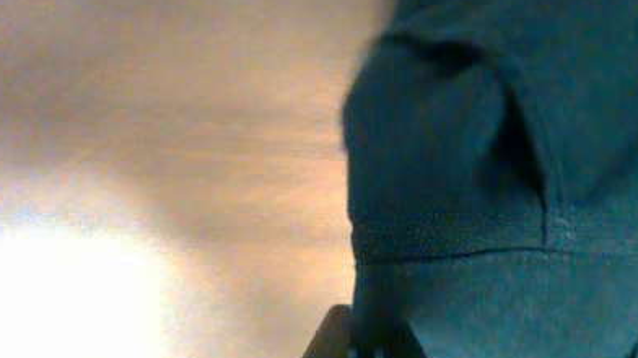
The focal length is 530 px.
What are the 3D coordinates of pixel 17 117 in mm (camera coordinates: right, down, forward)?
(-246, -51, 449)

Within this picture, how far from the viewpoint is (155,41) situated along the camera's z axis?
429 mm

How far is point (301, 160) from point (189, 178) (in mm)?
91

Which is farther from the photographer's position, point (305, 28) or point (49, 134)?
point (49, 134)

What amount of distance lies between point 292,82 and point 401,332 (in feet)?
1.141

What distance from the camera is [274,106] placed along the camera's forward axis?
416 millimetres

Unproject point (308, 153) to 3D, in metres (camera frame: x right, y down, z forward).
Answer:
(-0.007, -0.020, 0.414)

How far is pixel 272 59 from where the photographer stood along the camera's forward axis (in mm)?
415

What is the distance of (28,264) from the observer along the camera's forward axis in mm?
452

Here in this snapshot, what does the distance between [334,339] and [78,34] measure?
0.433 meters

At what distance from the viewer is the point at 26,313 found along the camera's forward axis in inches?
17.89

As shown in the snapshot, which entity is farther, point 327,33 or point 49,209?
point 49,209

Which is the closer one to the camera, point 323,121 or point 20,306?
point 323,121

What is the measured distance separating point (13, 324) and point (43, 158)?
136 mm

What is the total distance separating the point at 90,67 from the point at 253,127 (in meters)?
0.144

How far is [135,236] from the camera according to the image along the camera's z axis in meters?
0.438

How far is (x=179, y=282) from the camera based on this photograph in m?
0.434

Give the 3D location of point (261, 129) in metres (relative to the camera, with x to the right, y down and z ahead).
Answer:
(-0.044, -0.040, 0.419)

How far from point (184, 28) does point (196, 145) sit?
9.4 cm

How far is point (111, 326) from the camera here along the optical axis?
1.457 feet

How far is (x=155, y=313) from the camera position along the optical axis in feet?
1.437
